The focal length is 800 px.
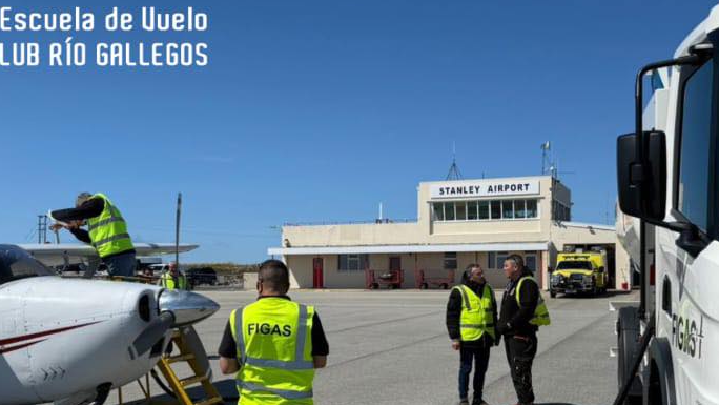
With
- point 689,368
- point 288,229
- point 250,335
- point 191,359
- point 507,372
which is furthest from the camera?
point 288,229

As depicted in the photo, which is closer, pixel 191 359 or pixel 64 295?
pixel 64 295

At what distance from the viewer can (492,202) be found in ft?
191

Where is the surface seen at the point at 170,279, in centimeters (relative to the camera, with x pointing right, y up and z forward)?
(-254, -103, 1060)

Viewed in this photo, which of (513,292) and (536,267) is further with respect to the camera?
(536,267)

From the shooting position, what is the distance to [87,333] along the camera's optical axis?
20.4 feet

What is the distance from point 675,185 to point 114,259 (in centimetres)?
614

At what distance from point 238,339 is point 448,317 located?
5589 mm

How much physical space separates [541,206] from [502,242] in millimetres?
3706

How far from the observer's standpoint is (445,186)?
194 feet

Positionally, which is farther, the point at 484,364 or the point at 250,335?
the point at 484,364

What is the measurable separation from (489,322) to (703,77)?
19.2ft

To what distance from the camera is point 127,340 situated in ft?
20.6

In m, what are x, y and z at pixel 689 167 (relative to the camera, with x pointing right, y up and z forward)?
(1.56, 0.15, 3.99)

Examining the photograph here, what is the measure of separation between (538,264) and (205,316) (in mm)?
51257

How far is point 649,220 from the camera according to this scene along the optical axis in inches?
142

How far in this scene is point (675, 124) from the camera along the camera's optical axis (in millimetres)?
4401

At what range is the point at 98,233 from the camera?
8.60 m

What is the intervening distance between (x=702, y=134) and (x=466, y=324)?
5.89 metres

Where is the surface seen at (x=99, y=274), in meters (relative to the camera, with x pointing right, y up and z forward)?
(-3.14, -0.86, 9.45)

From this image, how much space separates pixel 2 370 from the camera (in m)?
6.34

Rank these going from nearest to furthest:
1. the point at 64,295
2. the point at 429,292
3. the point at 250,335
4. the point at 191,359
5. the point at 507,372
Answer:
the point at 250,335
the point at 64,295
the point at 191,359
the point at 507,372
the point at 429,292

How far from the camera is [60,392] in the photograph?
6304 mm
